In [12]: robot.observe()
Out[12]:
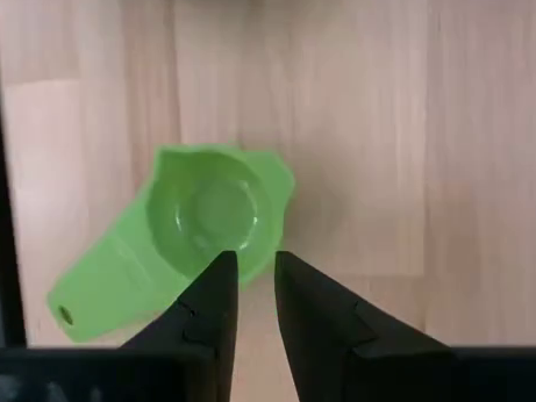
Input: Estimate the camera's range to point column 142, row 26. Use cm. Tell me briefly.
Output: Estimated at 15.2 centimeters.
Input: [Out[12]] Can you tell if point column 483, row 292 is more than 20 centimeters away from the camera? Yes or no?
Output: No.
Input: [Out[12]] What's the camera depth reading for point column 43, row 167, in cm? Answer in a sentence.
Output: The camera is 16.6 centimeters from point column 43, row 167.
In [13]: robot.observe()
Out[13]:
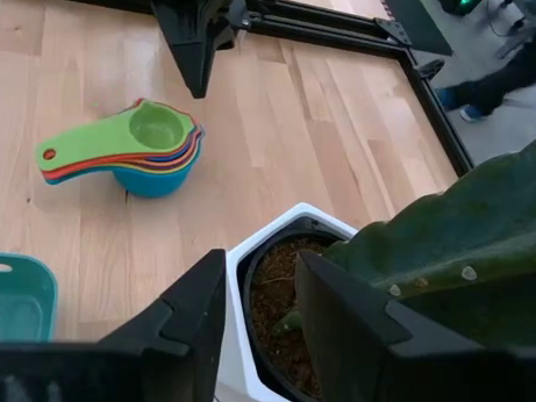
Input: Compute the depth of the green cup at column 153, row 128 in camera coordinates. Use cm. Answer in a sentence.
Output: I'd say 33.6 centimeters.
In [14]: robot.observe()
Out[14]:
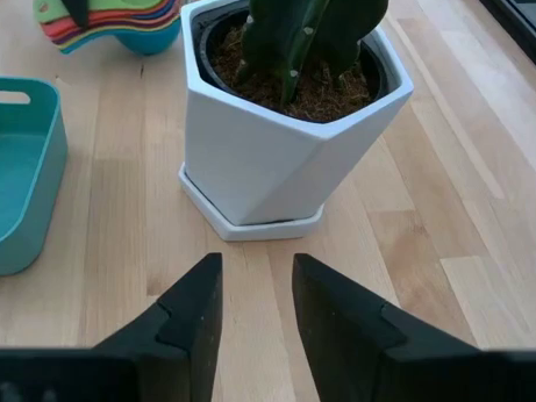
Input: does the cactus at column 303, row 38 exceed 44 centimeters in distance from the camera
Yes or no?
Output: No.
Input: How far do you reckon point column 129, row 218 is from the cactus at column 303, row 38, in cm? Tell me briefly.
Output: Looks like 19.5 centimeters.
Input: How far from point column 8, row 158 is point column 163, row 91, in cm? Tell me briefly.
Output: Looks like 16.0 centimeters.
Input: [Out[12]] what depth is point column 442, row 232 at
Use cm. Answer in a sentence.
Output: That's 14.4 centimeters.
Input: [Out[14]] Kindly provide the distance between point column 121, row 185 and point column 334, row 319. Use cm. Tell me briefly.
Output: Somewhere around 27.6 centimeters.
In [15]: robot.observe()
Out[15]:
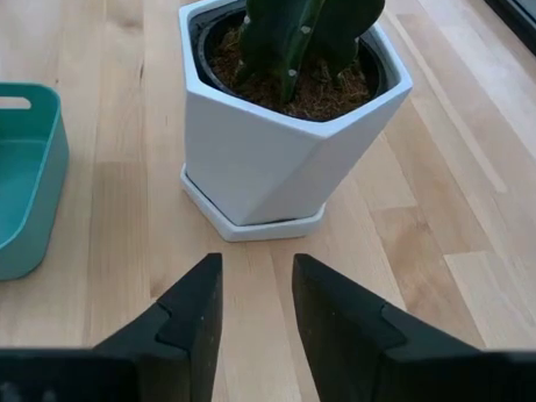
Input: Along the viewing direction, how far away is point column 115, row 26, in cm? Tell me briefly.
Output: Somewhere near 43.5 centimeters.
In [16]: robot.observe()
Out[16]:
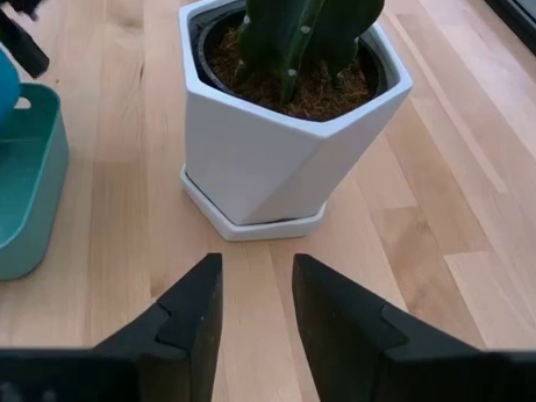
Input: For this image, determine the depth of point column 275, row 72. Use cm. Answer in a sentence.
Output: I'd estimate 21.8 centimeters.
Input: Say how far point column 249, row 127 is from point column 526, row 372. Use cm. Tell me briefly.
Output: Close to 17.3 centimeters.
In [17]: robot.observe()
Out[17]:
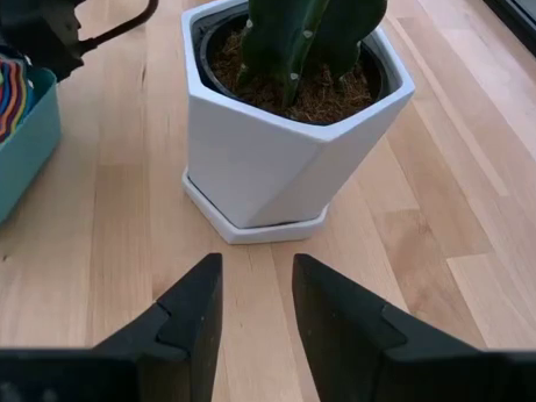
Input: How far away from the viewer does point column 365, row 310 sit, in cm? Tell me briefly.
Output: Close to 7.2 centimeters.
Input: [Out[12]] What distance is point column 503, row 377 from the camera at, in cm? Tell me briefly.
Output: Roughly 3.7 centimeters.
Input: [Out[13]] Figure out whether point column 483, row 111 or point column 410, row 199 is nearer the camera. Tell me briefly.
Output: Point column 410, row 199, by the look of it.
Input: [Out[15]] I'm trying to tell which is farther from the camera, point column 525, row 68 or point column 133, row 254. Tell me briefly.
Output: Looks like point column 525, row 68.
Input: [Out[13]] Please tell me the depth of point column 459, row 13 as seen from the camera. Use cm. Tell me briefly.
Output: Estimated at 324.1 centimeters.
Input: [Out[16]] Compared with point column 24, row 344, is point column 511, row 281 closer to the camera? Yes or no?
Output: No.
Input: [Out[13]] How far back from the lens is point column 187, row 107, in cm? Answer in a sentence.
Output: I'd say 45.1 centimeters.
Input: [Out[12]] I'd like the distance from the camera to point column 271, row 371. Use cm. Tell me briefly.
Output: Estimated at 16.0 centimeters.
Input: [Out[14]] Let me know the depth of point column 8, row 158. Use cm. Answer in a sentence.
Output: The camera is 30.5 centimeters from point column 8, row 158.
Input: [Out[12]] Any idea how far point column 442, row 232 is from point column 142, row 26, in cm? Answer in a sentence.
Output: That's roughly 14.4 centimeters.
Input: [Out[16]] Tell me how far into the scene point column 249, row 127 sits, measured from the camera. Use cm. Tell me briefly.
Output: Estimated at 19.8 centimeters.
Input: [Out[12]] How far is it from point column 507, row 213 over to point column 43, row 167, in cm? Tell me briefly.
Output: Roughly 19.1 centimeters in a straight line.
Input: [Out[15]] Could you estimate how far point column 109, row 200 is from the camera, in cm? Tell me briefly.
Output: Approximately 30.4 centimeters.
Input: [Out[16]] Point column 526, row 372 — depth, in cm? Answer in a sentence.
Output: Its depth is about 3.7 centimeters.
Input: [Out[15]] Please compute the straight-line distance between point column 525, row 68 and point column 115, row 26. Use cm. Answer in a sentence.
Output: I get 49.8 centimeters.
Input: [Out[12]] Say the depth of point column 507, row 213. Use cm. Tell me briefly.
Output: Close to 14.0 centimeters.
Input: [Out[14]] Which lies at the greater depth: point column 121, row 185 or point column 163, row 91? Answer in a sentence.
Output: I think point column 163, row 91.
